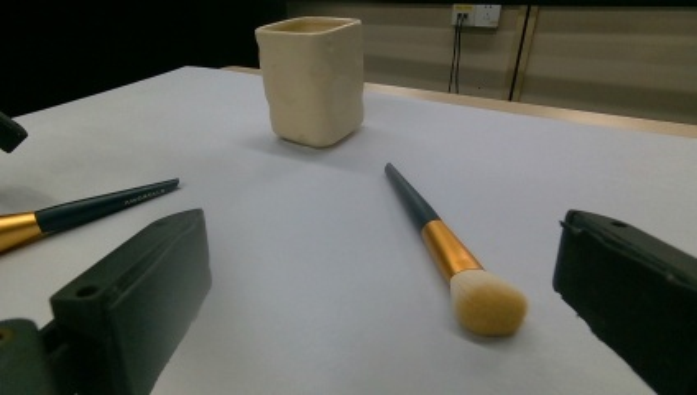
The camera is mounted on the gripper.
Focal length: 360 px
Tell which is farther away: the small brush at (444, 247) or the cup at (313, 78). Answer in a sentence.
Of the small brush at (444, 247) and the cup at (313, 78), the camera is farther from the cup.
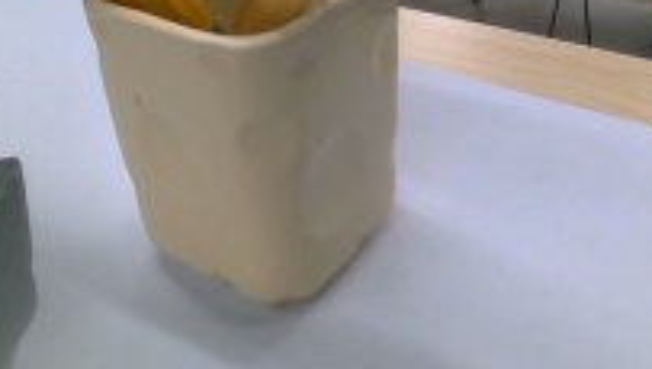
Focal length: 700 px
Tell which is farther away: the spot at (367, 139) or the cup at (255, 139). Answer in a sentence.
Of the spot at (367, 139) and the cup at (255, 139), the camera is farther from the spot at (367, 139).
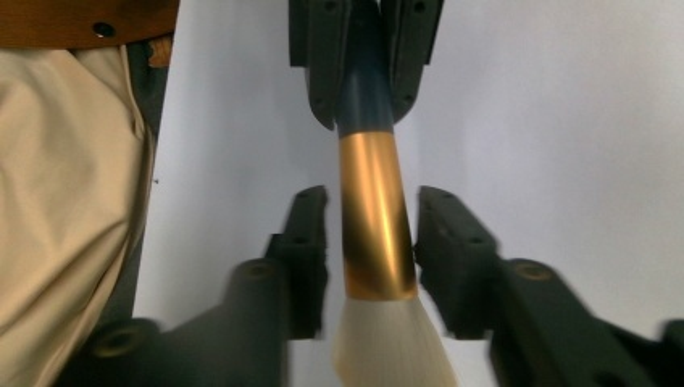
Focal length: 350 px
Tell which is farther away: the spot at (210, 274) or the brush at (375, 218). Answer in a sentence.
Of the spot at (210, 274) and the brush at (375, 218), the camera is farther from the spot at (210, 274).
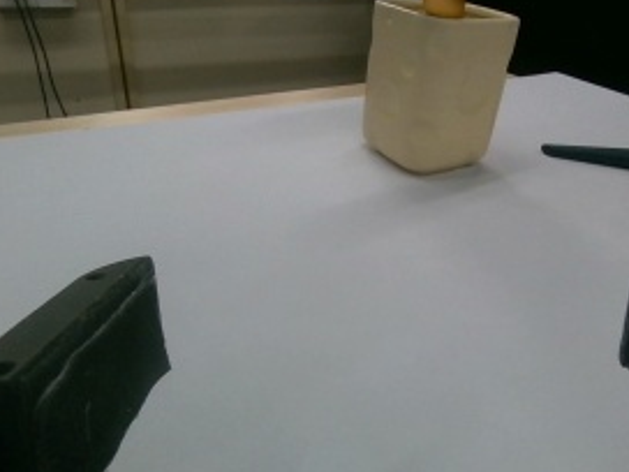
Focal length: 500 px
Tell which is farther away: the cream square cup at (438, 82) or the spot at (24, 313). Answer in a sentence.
Of the cream square cup at (438, 82) and the spot at (24, 313), the camera is farther from the cream square cup at (438, 82).
